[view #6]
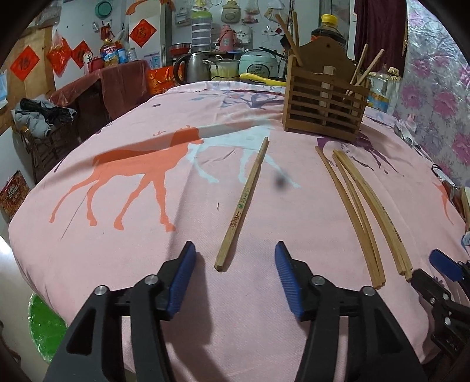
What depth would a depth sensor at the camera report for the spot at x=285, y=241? about 133 millimetres
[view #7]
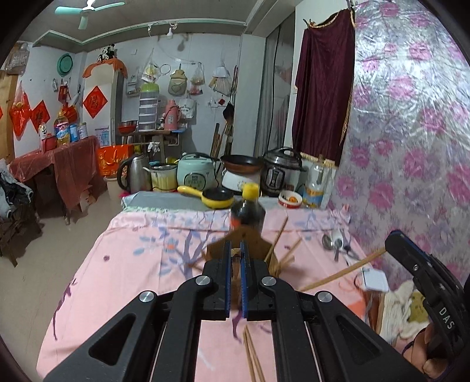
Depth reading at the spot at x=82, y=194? about 1422 millimetres
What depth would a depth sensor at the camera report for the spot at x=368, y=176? about 582 millimetres
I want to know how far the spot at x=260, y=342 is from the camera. about 294 millimetres
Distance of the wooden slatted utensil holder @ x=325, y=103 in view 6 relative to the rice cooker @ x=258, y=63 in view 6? about 705 millimetres
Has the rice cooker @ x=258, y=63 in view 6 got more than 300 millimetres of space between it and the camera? yes
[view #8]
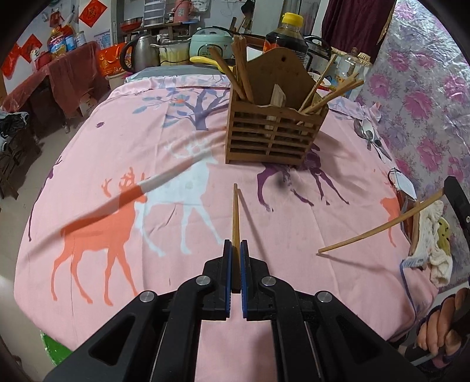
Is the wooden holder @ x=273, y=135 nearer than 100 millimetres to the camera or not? no
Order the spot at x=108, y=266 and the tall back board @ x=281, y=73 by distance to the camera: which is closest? the spot at x=108, y=266
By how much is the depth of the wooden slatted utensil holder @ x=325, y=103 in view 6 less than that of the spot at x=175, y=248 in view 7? 292 millimetres
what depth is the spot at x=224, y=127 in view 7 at about 2345 millimetres
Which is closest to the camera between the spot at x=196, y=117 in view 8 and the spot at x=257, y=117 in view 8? the spot at x=257, y=117 in view 8
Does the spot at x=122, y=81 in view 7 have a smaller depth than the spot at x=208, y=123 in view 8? no
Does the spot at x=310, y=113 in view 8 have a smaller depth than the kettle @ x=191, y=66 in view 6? yes
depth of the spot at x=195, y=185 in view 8 about 271 millimetres
